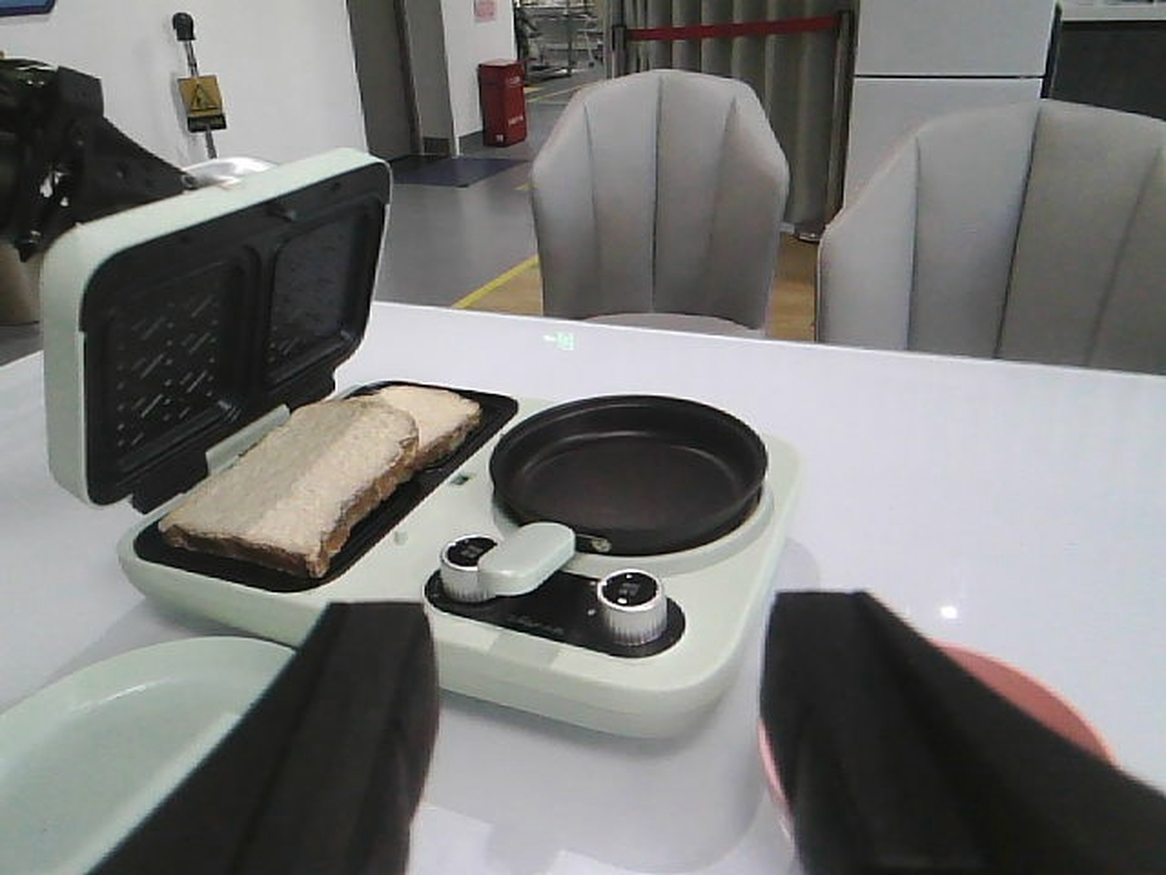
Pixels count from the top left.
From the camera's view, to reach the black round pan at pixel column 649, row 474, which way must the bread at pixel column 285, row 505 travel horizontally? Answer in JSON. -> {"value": "right"}
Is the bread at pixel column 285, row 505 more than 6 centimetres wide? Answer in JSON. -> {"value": true}
